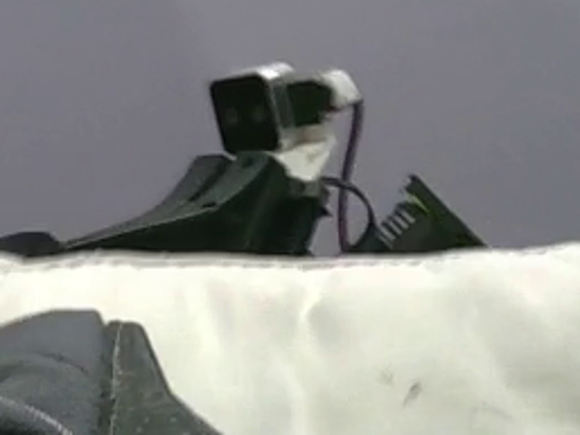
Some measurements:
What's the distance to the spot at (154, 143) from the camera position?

Approximately 888 millimetres.

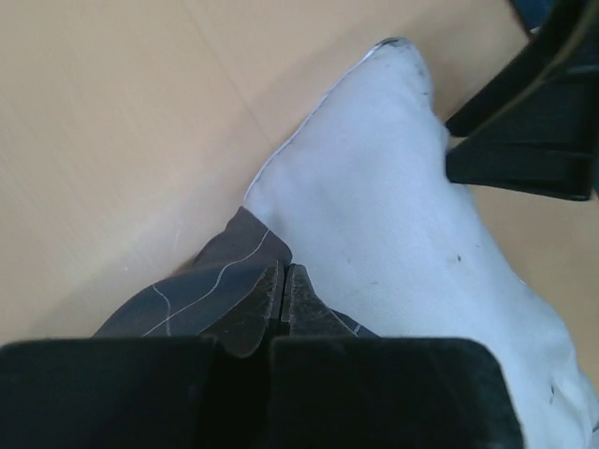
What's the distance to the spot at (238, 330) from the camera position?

Approximately 80 millimetres.

